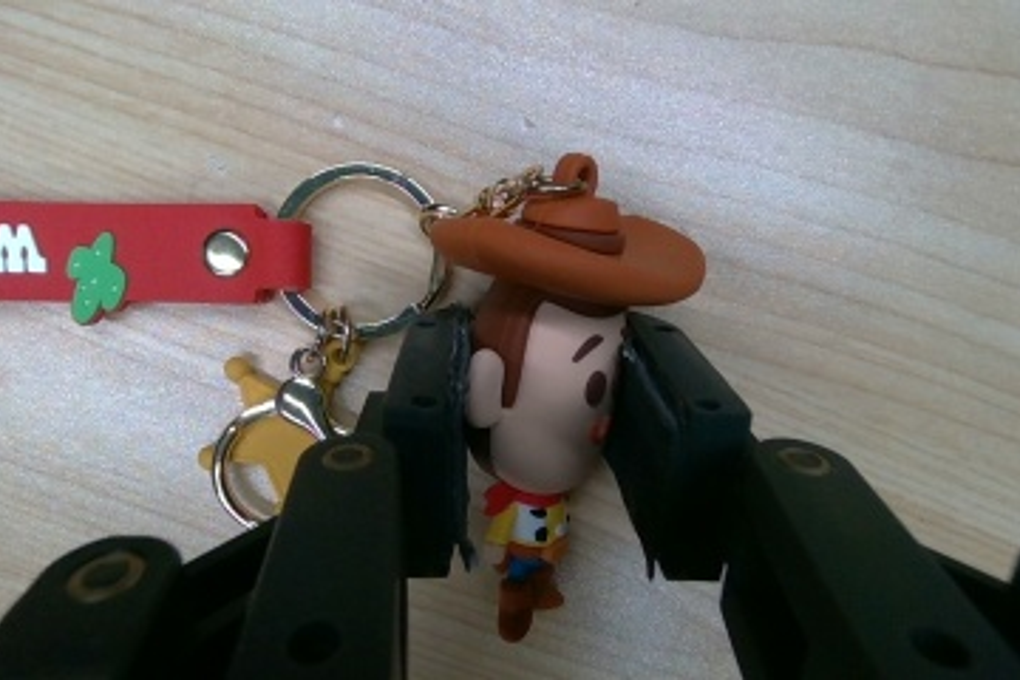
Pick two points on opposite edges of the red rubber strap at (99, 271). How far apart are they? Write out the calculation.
Real size ≈ 1.8 cm
Opposite edges: (99, 316), (101, 205)
Size in the image = √((101 − 99)² + (316 − 205)²) = 111 px
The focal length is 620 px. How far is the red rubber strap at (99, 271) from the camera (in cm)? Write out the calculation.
Distance = focal length × real size ÷ size in the image = 620 × 1.8 ÷ 111 = 10.1 cm
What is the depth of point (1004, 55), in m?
0.110
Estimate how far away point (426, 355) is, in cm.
8.2
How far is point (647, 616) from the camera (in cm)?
11.5
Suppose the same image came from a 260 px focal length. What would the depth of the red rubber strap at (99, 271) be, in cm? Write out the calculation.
Distance = focal length × real size ÷ size in the image = 260 × 1.8 ÷ 111 = 4.2 cm
